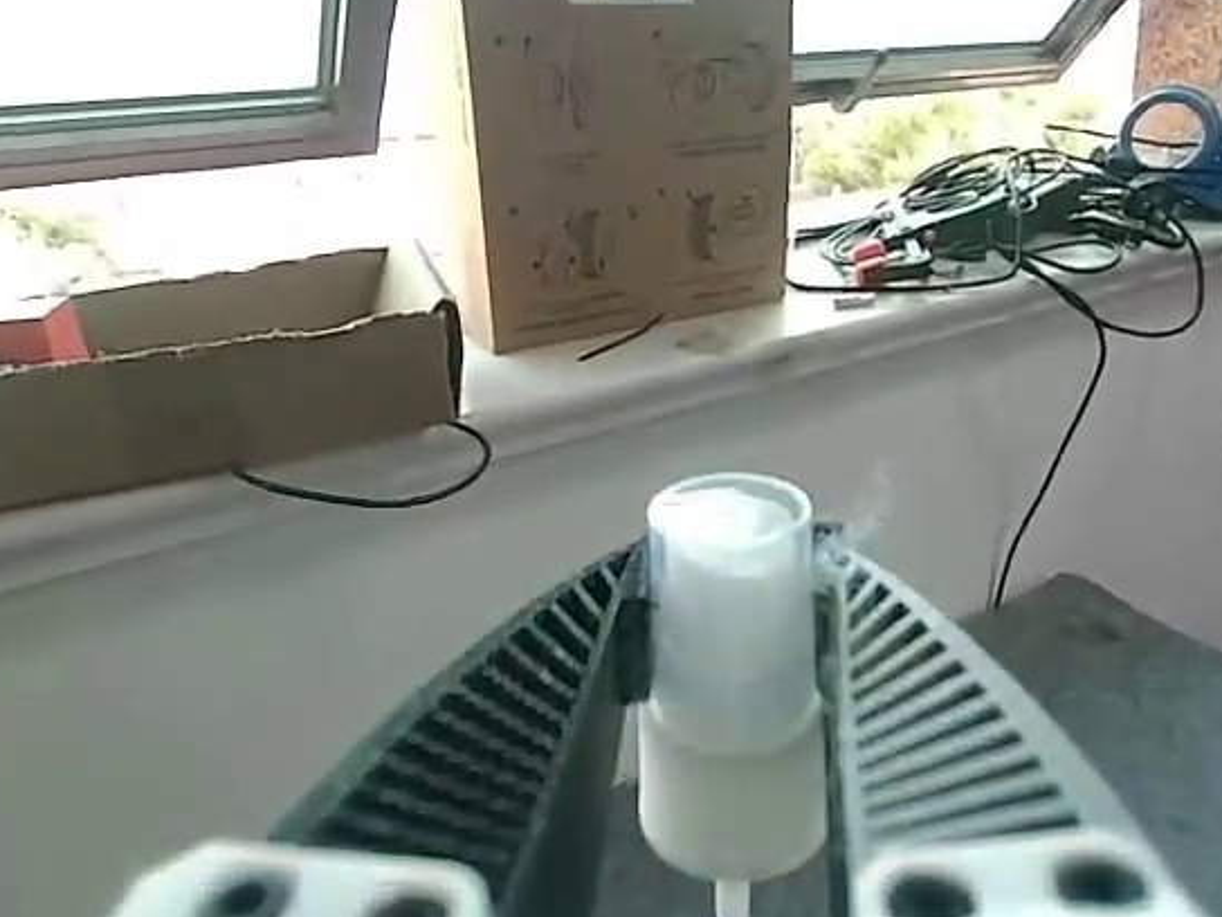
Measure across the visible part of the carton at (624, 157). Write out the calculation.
True size ≈ 19.1 cm
Endpoints: (439, 160), (789, 156)
Apparent size = √((789 − 439)² + (160 − 156)²) = 350 px
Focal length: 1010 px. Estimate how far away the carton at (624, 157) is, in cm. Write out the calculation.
Depth = focal length × true size / apparent size = 1010 × 19.1 / 350 = 55.1 cm
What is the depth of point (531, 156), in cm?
49.4
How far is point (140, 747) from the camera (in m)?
0.439
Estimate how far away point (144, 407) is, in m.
0.365
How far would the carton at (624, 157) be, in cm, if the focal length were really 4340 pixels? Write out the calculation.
Depth = focal length × true size / apparent size = 4340 × 19.1 / 350 = 236.8 cm
